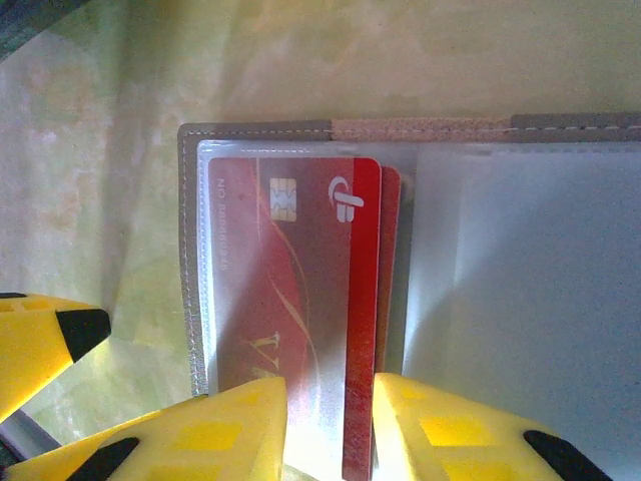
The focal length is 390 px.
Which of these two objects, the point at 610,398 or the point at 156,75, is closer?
the point at 610,398

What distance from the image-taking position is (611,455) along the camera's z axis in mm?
70

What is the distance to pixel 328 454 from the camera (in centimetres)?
10.6

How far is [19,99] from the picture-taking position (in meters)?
0.217

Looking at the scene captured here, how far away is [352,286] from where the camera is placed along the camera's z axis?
0.311 feet

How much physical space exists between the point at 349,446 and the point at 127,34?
16.6 centimetres

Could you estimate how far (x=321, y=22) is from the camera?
0.333ft

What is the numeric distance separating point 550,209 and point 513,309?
2.0 centimetres

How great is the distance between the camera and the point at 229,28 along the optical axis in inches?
4.72

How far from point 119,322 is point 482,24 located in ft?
0.608

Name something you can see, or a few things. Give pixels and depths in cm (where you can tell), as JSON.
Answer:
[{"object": "clear sleeve", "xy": [441, 301]}, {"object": "chip card", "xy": [280, 271], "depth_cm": 10.6}, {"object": "open card holder", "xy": [250, 130], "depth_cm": 12.0}]

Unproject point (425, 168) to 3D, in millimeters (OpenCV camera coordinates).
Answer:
(22, -15, 83)

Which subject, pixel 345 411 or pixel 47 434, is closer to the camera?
pixel 345 411

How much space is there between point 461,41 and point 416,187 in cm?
3.3

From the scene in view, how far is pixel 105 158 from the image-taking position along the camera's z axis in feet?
0.565

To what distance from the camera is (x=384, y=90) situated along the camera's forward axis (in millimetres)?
94

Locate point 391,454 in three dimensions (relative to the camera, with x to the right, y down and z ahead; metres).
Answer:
(0.013, 0.041, 0.074)

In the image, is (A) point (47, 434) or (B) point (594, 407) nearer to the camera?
(B) point (594, 407)
